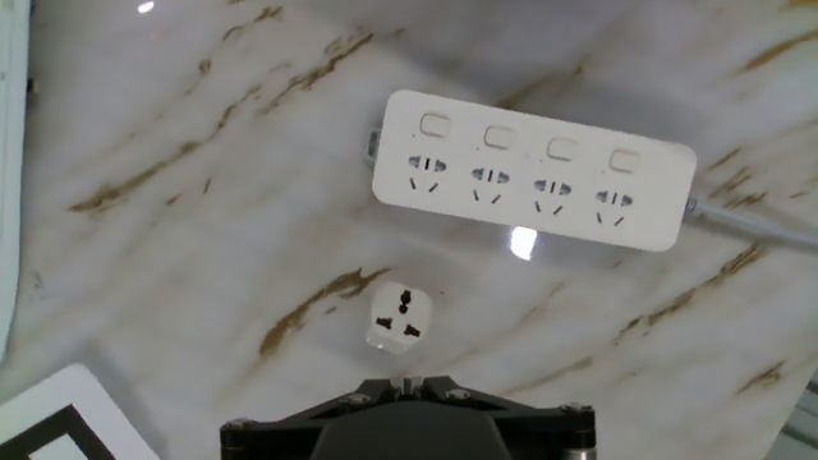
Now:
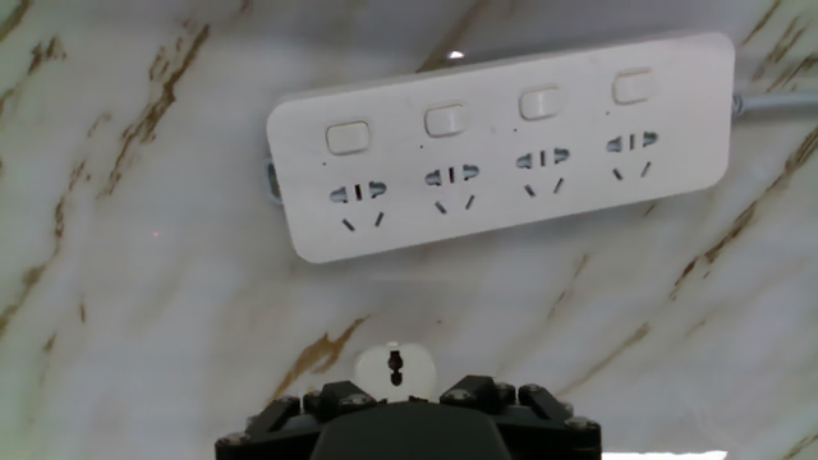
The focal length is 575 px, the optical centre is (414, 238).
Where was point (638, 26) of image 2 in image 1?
[639, 133]
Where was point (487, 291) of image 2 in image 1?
[484, 282]
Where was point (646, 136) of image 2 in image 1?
[624, 198]
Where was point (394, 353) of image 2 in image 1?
[406, 292]
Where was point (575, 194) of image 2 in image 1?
[567, 221]
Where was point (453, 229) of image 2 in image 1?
[479, 214]
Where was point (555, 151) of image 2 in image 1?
[562, 185]
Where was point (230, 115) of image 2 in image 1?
[362, 92]
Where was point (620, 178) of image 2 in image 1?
[600, 221]
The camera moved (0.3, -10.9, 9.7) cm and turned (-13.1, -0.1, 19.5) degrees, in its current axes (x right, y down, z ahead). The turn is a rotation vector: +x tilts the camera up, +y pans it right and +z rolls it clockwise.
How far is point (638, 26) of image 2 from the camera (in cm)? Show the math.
In image 1: (639, 133)
Lens distortion: small
Corrected for the turn = (639, 133) rotated by (13.1, 0.1, -19.5) degrees = (584, -87)
Parallax in y = -87 − 26 = -113 px
Pixels from centre = -87 − 238 = -325 px
Depth = (focal length × move down − pixels from centre × move ahead) / parallax = (575 × (-10.9) − (-325) × 9.7) / (-113) = (-6267.5 − (-3152.5)) / (-113) = -3115 / (-113) = 27.6 cm
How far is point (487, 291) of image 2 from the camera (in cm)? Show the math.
In image 1: (484, 282)
Lens distortion: small
Corrected for the turn = (484, 282) rotated by (13.1, 0.1, -19.5) degrees = (474, 126)
Parallax in y = 126 − 291 = -165 px
Pixels from centre = 126 − 238 = -112 px
Depth = (focal length × move down − pixels from centre × move ahead) / parallax = (575 × (-10.9) − (-112) × 9.7) / (-165) = (-6267.5 − (-1086.4)) / (-165) = -5181.1 / (-165) = 31.4 cm
